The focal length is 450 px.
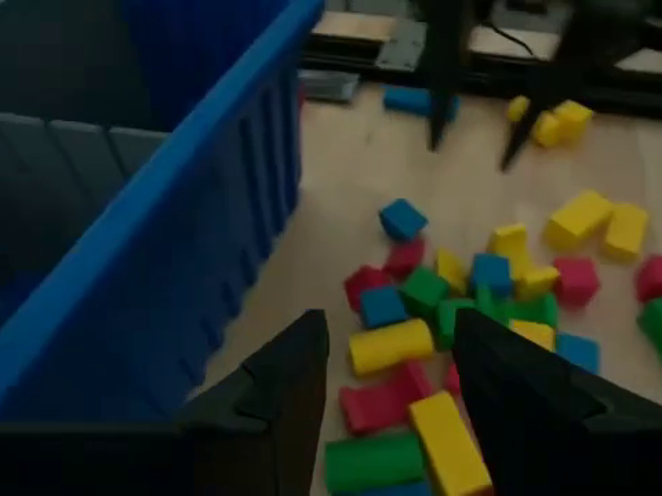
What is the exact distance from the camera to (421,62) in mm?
570

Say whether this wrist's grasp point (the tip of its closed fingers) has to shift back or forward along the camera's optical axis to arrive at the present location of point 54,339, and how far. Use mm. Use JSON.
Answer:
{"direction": "forward", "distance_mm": 48}

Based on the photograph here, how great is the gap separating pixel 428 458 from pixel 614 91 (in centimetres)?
49.2

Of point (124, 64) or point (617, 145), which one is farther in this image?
point (617, 145)

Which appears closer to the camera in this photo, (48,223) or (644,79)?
(48,223)

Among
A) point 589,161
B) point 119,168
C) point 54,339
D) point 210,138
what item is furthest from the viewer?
point 589,161

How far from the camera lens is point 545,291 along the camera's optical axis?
363mm

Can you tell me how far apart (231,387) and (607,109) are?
1.960 ft

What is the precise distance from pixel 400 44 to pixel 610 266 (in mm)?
388

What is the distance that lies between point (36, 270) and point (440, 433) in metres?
0.349

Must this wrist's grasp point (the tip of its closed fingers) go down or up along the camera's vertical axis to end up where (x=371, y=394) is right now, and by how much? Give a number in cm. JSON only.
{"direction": "down", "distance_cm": 8.5}

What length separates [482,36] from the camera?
24.69 inches

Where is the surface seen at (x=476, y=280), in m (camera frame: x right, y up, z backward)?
(0.118, -0.026, -0.355)

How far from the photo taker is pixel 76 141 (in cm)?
24.6

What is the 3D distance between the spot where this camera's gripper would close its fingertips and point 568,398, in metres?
0.051

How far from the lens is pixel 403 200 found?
420 millimetres

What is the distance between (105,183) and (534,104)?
243 mm

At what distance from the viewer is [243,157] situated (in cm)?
28.9

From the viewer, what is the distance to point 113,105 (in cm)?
42.1

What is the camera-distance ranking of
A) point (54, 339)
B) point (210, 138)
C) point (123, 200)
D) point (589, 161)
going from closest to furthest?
1. point (54, 339)
2. point (123, 200)
3. point (210, 138)
4. point (589, 161)

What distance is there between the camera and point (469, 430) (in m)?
0.302

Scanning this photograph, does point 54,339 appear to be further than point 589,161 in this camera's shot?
No

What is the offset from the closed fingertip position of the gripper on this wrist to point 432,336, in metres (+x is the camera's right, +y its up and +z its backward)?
(0.065, -0.050, -0.241)

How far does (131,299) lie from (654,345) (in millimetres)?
383

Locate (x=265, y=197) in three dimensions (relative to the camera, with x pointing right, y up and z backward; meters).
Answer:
(-0.051, 0.040, -0.356)

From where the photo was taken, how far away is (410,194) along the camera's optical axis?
1.504ft

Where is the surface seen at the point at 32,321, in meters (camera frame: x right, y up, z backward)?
(-0.103, -0.025, -0.157)
